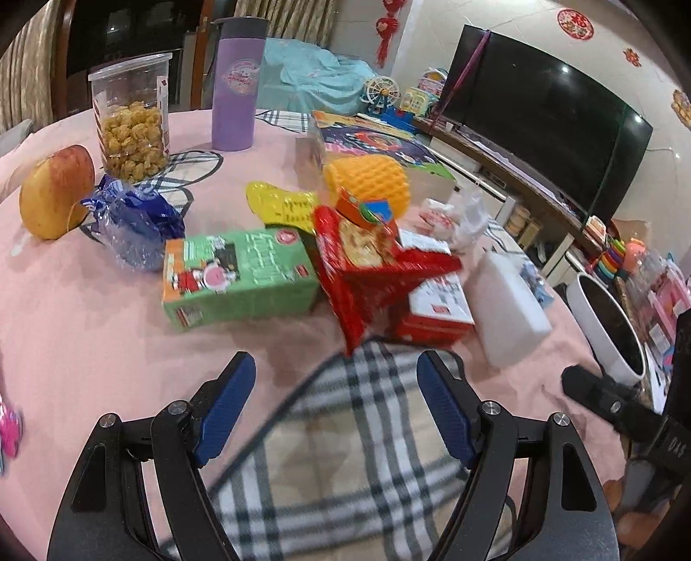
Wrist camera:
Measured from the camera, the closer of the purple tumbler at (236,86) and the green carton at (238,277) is the green carton.
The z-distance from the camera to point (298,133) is 41.1cm.
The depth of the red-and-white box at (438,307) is 16.0cm.
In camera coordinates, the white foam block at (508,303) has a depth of 15.6cm.
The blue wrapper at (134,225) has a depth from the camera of 12.1cm.
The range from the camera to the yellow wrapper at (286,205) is 16.7cm.
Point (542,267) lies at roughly 111.9cm from the camera.
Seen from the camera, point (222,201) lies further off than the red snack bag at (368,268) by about 10.7cm.
